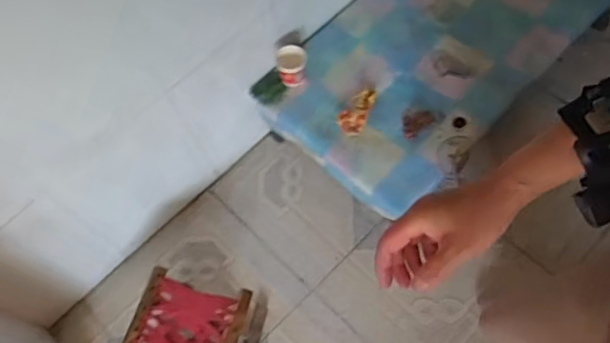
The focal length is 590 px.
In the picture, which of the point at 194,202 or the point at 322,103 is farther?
the point at 194,202

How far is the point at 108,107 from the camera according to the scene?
46.73 inches

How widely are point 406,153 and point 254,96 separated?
0.381 meters

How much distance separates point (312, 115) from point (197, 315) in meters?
0.482

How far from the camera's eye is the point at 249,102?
1434 mm

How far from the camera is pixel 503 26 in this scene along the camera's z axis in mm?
1372

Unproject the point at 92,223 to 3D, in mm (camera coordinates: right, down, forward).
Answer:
(-460, 113, 1313)

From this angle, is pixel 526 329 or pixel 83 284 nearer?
pixel 526 329

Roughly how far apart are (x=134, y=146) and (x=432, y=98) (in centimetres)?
65.9

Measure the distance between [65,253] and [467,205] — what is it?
1.051 metres

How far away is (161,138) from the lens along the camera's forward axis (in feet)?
4.358

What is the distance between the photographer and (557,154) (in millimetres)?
440

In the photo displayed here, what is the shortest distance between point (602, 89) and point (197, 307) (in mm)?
957

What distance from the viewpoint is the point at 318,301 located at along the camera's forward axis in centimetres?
132.7

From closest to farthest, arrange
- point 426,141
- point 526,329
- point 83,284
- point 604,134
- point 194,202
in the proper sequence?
point 604,134, point 526,329, point 426,141, point 83,284, point 194,202

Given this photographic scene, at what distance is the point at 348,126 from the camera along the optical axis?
1.263 metres

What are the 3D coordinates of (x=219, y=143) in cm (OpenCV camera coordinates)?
(-20.8, -7.0, 146.0)

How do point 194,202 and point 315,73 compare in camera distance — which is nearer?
point 315,73

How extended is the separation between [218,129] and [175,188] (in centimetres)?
17.6

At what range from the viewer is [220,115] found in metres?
1.414

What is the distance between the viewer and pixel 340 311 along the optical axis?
130.6 centimetres

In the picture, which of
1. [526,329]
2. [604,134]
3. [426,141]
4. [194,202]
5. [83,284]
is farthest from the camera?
[194,202]

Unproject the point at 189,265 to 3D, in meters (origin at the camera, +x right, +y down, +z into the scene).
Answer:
(-0.272, 0.223, 1.421)
